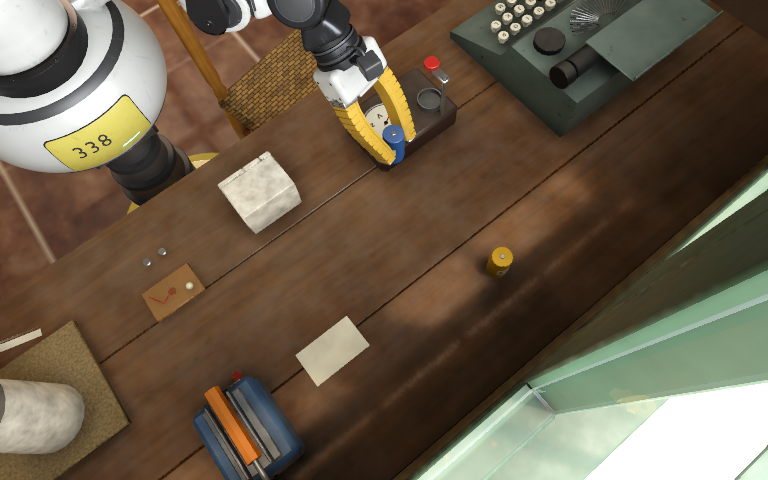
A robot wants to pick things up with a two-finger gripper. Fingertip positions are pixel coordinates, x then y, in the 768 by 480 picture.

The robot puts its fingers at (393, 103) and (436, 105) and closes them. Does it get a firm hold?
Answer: No

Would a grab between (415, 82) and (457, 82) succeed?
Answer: Yes

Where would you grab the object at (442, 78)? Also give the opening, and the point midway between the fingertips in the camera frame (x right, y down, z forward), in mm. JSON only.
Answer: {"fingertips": [[428, 87], [446, 71]], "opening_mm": 44, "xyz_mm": [86, -257, 812]}

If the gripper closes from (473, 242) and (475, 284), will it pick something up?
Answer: No

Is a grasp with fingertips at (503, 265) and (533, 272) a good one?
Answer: No

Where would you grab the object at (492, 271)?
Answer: [[483, 255], [514, 271]]

